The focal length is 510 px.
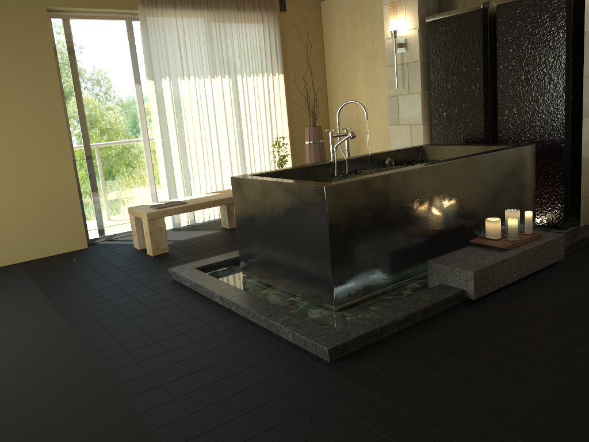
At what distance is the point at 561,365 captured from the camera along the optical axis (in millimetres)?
2188

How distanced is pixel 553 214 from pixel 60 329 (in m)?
3.83

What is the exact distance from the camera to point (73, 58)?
199 inches

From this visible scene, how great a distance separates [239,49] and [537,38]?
318 centimetres

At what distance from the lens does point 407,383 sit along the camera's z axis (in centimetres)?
216

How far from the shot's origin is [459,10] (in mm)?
4594

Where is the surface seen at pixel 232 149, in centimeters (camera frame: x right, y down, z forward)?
(-72, -75, 596)

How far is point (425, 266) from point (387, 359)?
1129mm

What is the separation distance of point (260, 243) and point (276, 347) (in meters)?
1.01

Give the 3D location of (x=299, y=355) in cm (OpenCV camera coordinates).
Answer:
(3, 69, 248)

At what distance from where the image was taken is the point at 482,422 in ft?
6.09

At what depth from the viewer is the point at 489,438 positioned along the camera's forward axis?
176cm

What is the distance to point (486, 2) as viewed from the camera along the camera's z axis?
4.43m

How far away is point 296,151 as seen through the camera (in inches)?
258

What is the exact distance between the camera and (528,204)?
13.2 feet

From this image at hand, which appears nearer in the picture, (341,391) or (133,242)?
(341,391)

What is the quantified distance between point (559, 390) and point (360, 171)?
2399 millimetres

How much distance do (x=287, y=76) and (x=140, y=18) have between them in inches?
75.1

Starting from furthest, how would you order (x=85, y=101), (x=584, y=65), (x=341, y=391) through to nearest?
1. (x=85, y=101)
2. (x=584, y=65)
3. (x=341, y=391)

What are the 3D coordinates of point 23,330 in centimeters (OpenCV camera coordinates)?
(-167, 72, 314)

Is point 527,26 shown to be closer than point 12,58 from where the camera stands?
Yes

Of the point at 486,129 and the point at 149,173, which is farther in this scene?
the point at 149,173

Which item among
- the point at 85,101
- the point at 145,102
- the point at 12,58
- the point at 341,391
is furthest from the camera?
the point at 145,102
